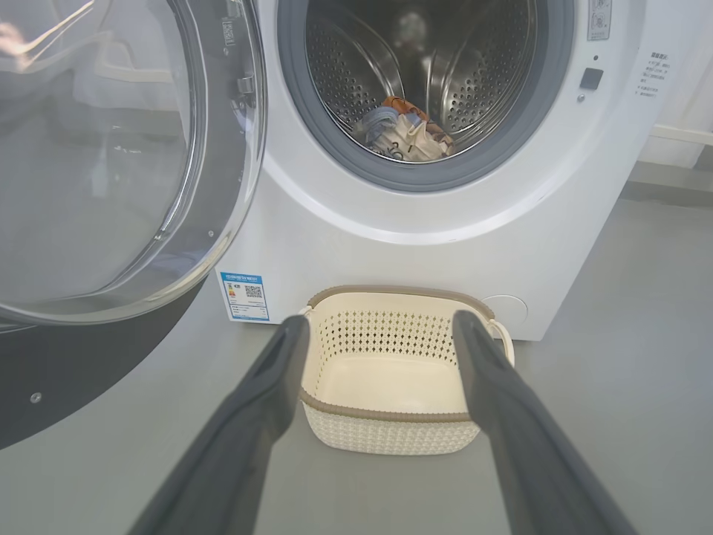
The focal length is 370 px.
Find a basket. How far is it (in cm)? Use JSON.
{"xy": [382, 387], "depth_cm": 57.0}
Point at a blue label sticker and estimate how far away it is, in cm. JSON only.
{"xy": [243, 287], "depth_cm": 57.5}
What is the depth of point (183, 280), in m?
0.25
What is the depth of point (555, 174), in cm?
47.4
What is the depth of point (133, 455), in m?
0.45
